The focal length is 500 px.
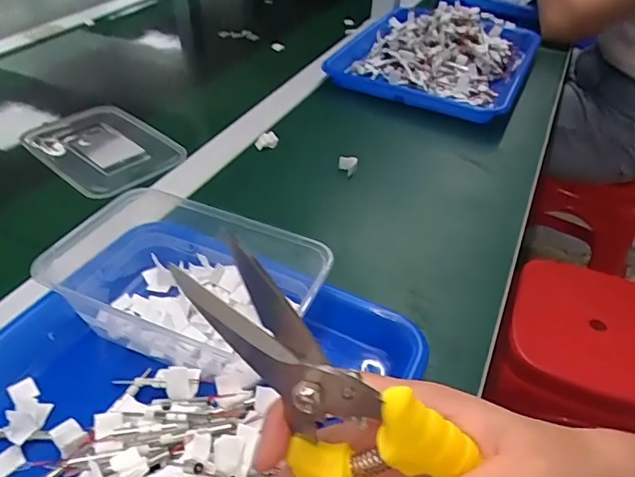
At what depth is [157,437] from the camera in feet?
0.89

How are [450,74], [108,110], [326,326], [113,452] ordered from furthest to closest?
[450,74] → [108,110] → [326,326] → [113,452]

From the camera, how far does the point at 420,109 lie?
62.5 centimetres

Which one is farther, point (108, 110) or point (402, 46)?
point (402, 46)

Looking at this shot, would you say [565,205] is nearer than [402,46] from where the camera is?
No

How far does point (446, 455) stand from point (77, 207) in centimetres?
41.2

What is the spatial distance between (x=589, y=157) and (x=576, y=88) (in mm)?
160

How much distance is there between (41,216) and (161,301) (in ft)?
0.58

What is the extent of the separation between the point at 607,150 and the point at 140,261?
1022 millimetres

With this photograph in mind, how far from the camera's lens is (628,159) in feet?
3.43

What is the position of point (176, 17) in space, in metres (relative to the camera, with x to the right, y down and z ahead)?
(-0.312, -0.488, 1.104)

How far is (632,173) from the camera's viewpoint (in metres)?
1.06

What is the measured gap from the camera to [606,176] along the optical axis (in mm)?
1109

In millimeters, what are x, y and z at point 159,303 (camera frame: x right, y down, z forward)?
(-115, 47, 363)

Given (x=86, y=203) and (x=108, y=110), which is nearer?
(x=86, y=203)

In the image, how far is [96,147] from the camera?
0.56m

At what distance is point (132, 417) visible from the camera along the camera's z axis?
28.0cm

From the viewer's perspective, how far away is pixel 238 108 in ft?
3.17

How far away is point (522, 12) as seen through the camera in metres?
0.97

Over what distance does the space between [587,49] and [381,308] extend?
38.62 inches

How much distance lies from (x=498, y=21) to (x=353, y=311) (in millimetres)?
784

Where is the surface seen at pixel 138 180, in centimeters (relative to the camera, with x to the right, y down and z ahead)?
(-18.0, -5.8, 50.1)

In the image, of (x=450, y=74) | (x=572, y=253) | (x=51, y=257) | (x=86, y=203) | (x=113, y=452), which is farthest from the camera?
(x=572, y=253)
